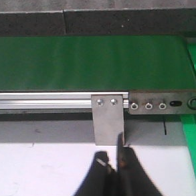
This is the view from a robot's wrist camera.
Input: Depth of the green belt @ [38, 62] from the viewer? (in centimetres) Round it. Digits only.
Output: 41
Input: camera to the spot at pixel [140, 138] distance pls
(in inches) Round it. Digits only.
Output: 15
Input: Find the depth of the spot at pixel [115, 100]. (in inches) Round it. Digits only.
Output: 13
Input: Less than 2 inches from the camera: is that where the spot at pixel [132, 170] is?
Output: Nope
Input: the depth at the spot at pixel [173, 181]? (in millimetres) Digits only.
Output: 326
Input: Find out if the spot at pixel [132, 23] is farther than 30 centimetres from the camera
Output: Yep
